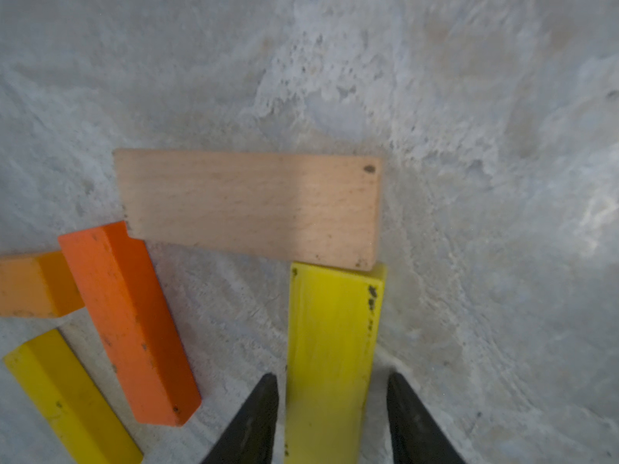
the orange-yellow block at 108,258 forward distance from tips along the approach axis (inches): 1
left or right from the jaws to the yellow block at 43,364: left
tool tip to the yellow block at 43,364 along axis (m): 0.03
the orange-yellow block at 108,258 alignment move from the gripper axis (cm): 9 to the left; 4 up
